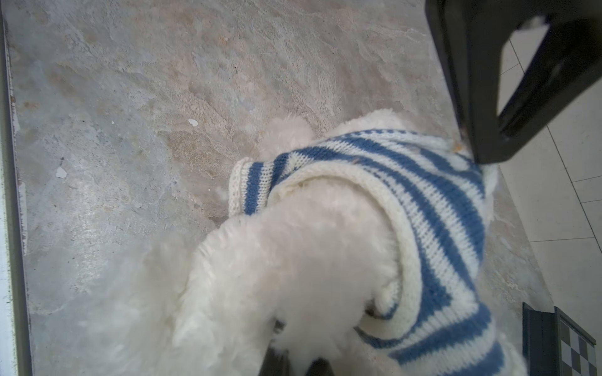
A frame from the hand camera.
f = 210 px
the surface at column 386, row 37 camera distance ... 15.1 in
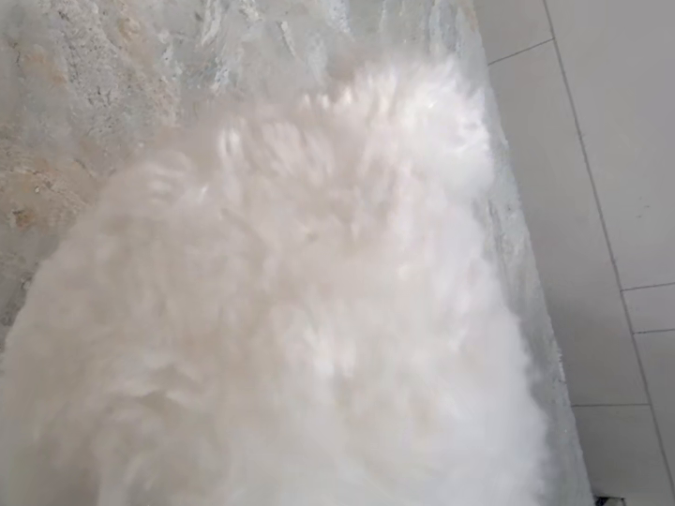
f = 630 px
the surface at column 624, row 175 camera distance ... 27.1 in
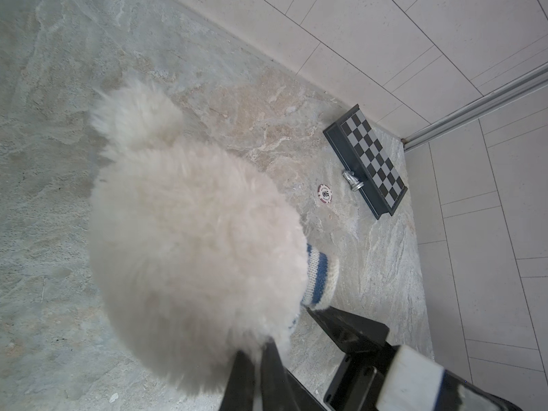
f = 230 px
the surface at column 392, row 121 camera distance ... 29.5 in
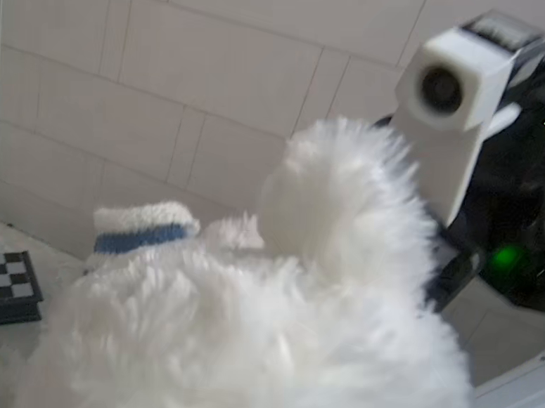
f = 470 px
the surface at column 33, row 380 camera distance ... 3.3 in
